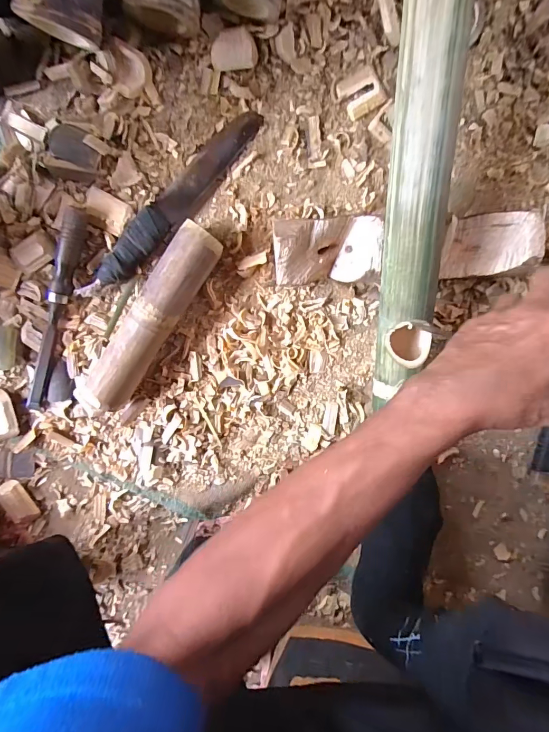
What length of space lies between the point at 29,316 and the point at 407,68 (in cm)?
47.2

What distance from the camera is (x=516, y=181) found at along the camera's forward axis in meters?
0.47

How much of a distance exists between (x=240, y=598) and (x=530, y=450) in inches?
18.69

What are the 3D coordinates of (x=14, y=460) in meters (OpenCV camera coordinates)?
(-0.326, 0.118, 0.487)

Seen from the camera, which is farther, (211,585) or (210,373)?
(210,373)

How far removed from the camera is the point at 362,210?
466 mm

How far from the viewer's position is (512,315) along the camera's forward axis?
0.938 ft

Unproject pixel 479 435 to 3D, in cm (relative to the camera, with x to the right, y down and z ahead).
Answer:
(27.8, 9.5, 52.8)

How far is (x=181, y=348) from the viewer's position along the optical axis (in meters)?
0.48

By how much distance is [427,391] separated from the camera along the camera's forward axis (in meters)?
0.27

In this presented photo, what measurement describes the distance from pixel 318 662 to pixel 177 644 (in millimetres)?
397

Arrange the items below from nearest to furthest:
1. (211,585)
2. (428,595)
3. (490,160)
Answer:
1. (211,585)
2. (490,160)
3. (428,595)

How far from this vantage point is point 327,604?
1.801 feet

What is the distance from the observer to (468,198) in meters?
0.47

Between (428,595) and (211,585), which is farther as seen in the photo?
(428,595)

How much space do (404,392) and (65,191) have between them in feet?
1.42

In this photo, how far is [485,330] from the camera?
28.9 centimetres

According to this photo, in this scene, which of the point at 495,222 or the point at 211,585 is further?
the point at 495,222

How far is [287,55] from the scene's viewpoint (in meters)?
0.43

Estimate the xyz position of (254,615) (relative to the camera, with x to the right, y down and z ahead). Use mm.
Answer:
(-12, 143, 223)

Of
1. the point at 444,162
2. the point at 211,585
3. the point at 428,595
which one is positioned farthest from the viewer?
the point at 428,595

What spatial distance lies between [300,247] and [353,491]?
280 millimetres

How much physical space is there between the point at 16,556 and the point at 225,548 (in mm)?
304
